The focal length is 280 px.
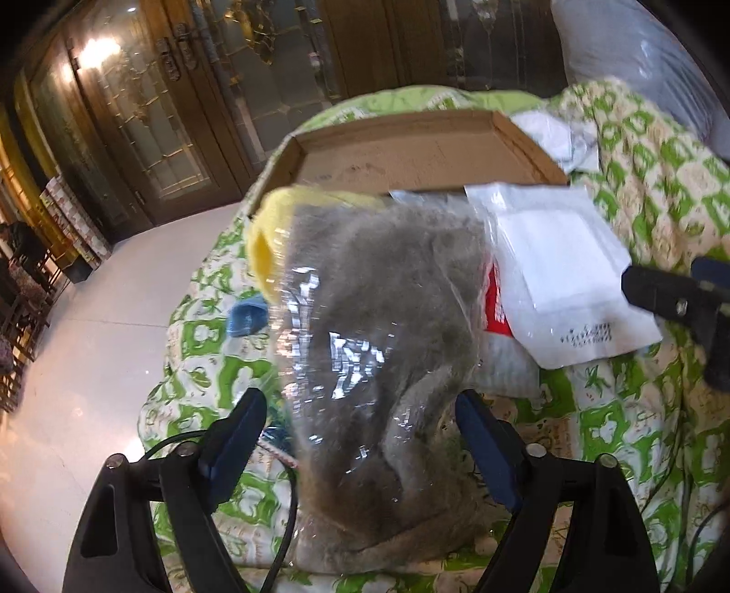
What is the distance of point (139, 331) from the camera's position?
0.932 metres

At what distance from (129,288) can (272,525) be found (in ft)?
5.338

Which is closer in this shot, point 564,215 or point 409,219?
point 409,219

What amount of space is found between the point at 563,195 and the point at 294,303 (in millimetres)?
218

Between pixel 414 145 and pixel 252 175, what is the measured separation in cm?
119.3

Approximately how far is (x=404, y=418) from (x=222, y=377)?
130 mm

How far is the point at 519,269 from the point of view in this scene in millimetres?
148

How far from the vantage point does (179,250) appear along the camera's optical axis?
122.5cm

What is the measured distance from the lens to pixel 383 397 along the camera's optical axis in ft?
0.331

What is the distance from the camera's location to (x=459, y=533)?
103 millimetres

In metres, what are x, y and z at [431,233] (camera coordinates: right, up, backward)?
(0.029, 0.034, -0.111)

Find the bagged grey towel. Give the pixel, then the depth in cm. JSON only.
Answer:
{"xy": [379, 338], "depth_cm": 10.1}

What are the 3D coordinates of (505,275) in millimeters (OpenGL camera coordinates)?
(85, 23, -149)

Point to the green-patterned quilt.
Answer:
[639,438]

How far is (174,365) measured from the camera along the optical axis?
0.203m

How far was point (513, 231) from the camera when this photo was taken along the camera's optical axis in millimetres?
161

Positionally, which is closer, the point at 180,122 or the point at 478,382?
the point at 478,382

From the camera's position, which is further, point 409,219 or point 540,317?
point 540,317

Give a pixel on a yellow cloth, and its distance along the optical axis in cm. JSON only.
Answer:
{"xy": [265, 242], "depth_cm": 12.5}

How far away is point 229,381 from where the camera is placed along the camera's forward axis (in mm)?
168
